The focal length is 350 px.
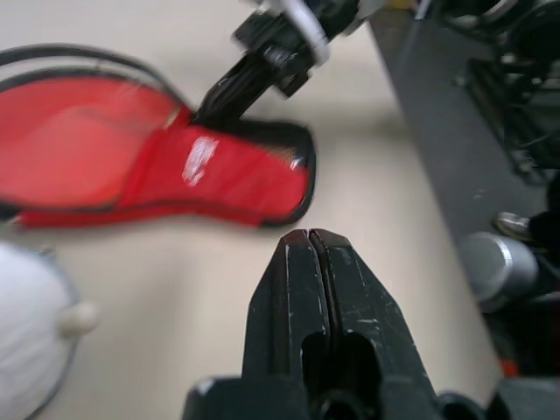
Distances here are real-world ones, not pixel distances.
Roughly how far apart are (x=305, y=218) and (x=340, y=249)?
0.537 ft

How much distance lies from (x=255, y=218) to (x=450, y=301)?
0.138 meters

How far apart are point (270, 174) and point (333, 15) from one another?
0.124m

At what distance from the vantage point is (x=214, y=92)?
0.265 metres

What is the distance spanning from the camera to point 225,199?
0.766 ft

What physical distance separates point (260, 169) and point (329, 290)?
0.630 ft

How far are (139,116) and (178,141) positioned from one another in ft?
0.141

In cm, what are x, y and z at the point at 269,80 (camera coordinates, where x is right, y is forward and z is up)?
(-0.8, 25.7, 9.9)

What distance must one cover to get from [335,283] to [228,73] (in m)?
0.237

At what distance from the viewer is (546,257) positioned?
350mm

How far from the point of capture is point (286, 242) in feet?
0.263

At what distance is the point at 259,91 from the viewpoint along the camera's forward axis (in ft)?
0.865

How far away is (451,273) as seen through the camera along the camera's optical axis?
0.777ft

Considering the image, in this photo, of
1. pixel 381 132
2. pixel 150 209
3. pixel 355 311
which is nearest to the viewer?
pixel 355 311

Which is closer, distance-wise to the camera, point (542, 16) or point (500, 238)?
point (542, 16)

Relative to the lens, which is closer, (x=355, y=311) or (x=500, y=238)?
(x=355, y=311)

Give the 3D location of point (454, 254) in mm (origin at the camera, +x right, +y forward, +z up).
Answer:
(127, 250, -31)

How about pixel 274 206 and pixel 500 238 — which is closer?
pixel 274 206

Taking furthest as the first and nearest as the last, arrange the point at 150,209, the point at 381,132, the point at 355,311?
the point at 381,132
the point at 150,209
the point at 355,311

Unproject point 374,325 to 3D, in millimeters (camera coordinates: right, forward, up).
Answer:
(17, 61, -20)

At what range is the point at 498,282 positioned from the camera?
1.101 feet

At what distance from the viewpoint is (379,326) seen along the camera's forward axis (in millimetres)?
61

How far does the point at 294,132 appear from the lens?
293mm
